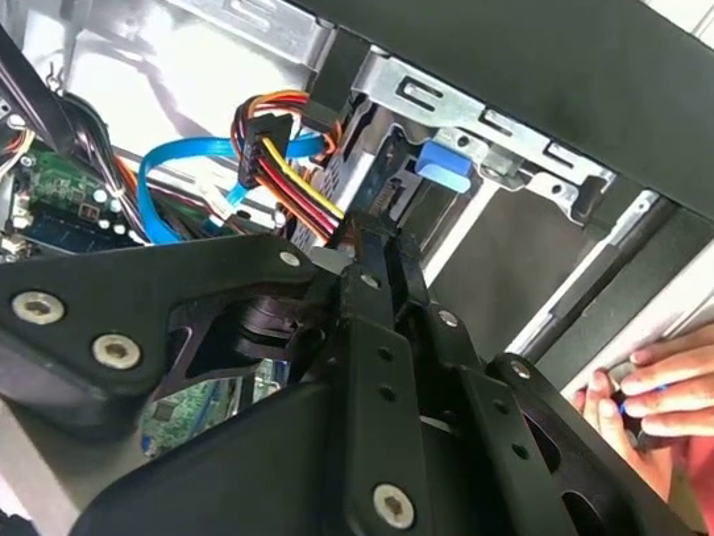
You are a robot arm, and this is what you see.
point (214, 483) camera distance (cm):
6
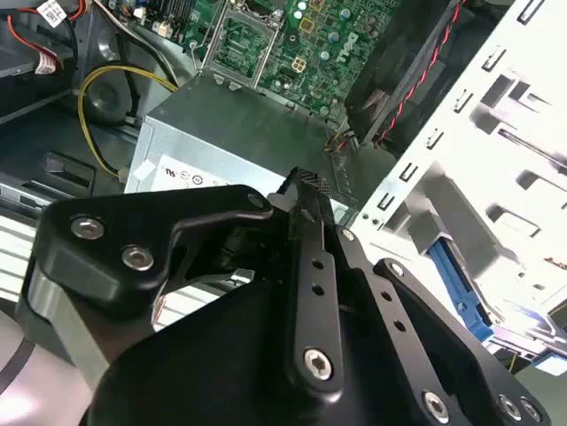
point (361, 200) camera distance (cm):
24
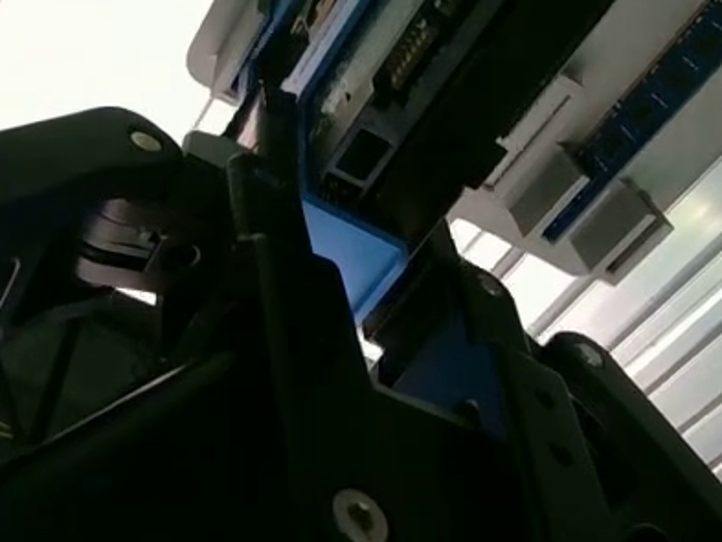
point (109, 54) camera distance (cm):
27
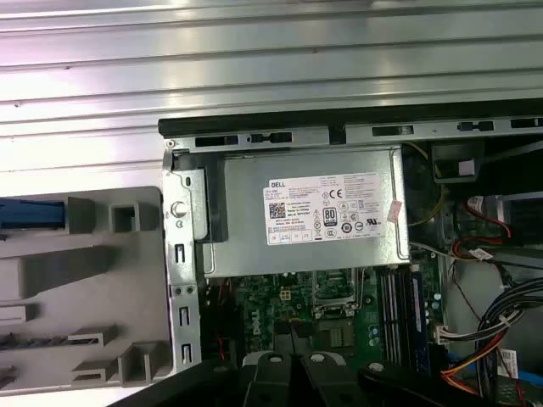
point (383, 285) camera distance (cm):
36
